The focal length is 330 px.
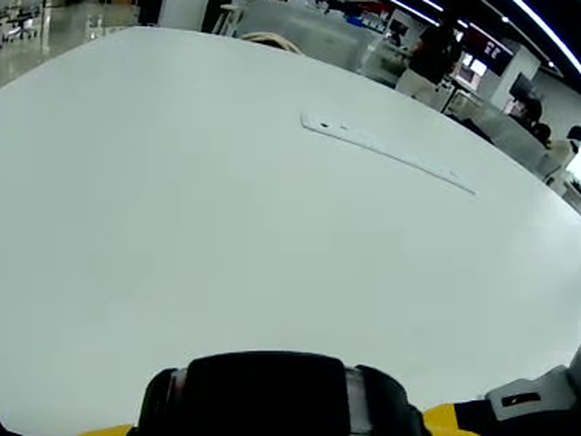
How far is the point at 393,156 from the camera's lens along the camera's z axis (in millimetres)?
434

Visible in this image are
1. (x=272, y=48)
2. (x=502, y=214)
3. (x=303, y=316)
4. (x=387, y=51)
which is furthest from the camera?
(x=387, y=51)

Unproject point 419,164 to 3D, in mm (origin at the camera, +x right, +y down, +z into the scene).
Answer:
(189, -85, 456)

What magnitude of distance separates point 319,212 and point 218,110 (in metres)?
0.193

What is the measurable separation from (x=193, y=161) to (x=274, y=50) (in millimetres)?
704

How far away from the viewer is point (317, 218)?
10.15 inches

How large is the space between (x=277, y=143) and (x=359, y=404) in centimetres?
30.6

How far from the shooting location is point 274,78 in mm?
561

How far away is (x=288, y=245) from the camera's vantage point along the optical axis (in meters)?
0.222

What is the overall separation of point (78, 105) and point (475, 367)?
1.487 feet

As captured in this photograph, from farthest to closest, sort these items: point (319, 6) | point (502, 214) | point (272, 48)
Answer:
1. point (319, 6)
2. point (272, 48)
3. point (502, 214)

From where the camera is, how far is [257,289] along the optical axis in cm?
18.4

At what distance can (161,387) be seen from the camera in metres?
0.071

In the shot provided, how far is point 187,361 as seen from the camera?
137mm

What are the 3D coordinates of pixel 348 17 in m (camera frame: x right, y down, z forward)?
(0.878, -3.239, 4.429)

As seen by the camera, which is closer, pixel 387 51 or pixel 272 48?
pixel 272 48

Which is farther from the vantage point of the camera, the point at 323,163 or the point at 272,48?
the point at 272,48

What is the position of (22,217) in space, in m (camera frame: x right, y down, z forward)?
(-0.177, -0.012, 0.164)

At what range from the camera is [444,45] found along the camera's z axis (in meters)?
2.307

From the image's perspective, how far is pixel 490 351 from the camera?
208 millimetres

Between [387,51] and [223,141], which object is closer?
[223,141]

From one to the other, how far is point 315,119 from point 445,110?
2.935m

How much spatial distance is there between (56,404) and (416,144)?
58.3 centimetres
